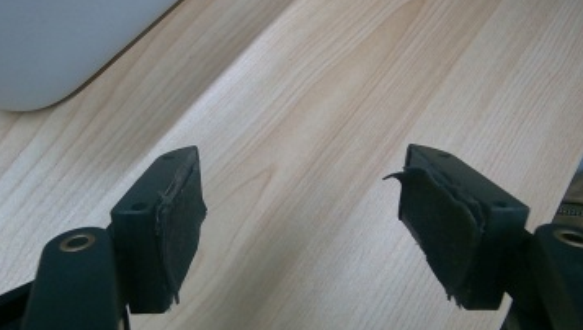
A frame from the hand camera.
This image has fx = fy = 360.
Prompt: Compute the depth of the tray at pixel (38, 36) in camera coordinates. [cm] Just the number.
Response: 12.7

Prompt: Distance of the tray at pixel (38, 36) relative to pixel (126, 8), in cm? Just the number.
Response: 4.1

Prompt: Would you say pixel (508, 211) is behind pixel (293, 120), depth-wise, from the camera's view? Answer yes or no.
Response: No.

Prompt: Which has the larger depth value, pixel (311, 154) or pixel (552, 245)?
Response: pixel (311, 154)

